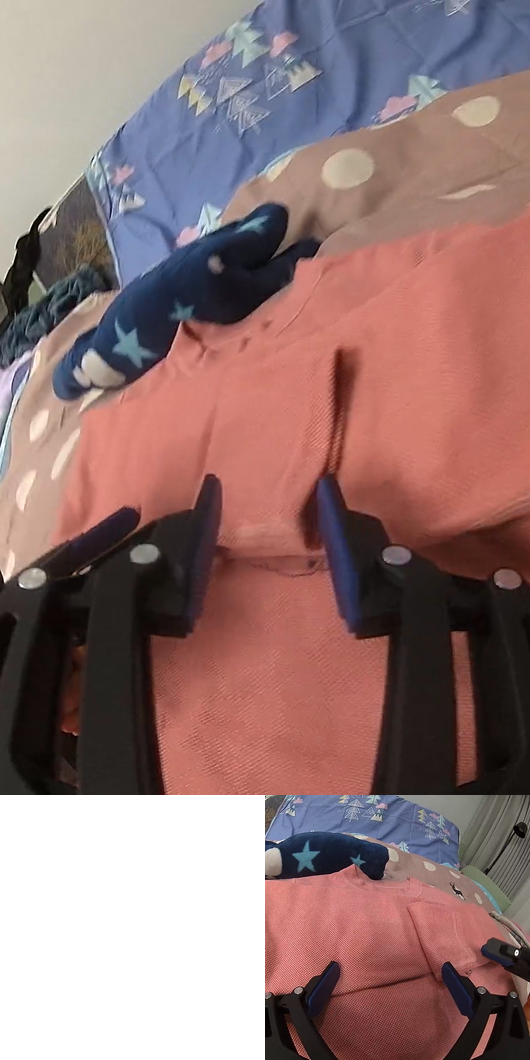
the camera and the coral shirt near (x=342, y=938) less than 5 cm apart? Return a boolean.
false
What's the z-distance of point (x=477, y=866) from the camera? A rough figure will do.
about 108 cm
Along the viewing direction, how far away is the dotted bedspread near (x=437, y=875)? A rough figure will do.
about 53 cm
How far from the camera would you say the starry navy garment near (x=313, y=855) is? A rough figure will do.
about 16 cm
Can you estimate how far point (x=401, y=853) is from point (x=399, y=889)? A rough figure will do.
about 35 cm
